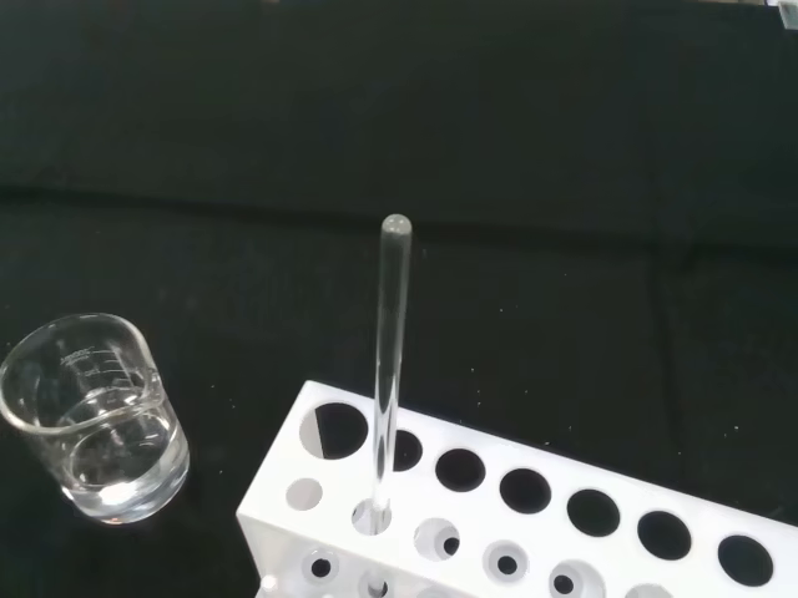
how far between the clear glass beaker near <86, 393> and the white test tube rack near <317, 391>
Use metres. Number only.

0.136

